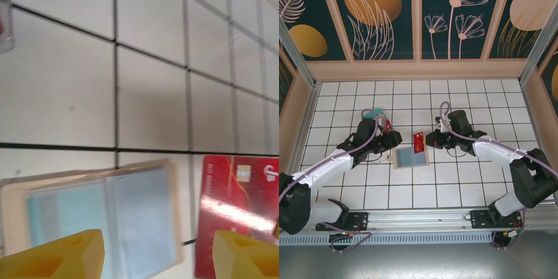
**Is the gripper pointing at the red card seen at (x=239, y=209) tightly enough, meaning within 50 mm? (yes/no)**
No

**The gripper needs to line up with the card holder seen at (x=90, y=222); what side-to-side move does that take?**
51 mm to the left

**distance from camera to the red card seen at (x=239, y=209)?**
Roughly 158 mm

**In the approach direction, what's the distance between the fingertips and the card holder seen at (x=90, y=222)?**
Roughly 77 mm

